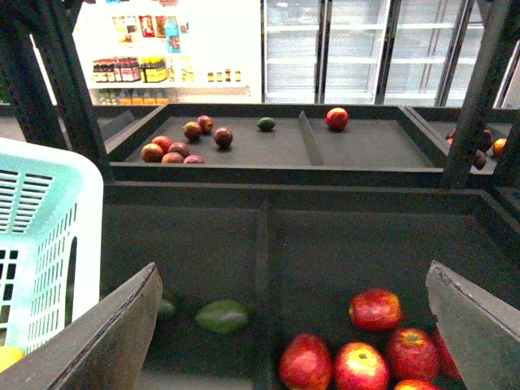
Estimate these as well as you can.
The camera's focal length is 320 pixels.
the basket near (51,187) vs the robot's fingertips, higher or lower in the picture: higher
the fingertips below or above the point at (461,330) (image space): above
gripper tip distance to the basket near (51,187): 38.2 cm
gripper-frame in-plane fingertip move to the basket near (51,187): left 25.7 cm; down 11.0 cm
